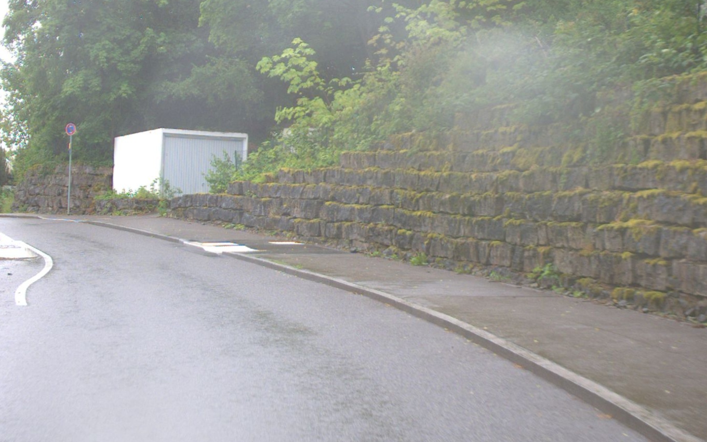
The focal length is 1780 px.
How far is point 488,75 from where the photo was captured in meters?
32.1

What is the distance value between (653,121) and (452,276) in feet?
19.6

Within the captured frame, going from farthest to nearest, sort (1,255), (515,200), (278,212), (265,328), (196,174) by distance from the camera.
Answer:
(196,174) > (278,212) > (1,255) > (515,200) > (265,328)

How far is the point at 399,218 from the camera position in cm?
3335

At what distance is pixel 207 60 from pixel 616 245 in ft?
153

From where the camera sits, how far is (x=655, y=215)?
2089 centimetres

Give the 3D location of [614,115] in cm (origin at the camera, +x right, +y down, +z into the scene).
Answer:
(339, -136, 2320)

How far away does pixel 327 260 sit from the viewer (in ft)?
102

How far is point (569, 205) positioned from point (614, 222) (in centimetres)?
210

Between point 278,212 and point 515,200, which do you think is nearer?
point 515,200

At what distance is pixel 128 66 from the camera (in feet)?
224

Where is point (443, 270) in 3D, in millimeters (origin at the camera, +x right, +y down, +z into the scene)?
(1432, 782, 28199)

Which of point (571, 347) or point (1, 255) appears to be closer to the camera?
point (571, 347)

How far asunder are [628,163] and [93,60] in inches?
1954

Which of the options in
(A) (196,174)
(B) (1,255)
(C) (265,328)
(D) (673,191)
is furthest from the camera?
(A) (196,174)

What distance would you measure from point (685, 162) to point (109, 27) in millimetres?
44837

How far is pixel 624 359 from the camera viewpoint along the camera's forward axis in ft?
48.7

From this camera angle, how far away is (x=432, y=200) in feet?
103

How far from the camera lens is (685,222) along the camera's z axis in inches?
770

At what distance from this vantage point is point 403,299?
2195cm

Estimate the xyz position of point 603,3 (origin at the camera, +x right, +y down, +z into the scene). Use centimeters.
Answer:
(644, -556, 4595)

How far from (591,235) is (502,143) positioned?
5994mm
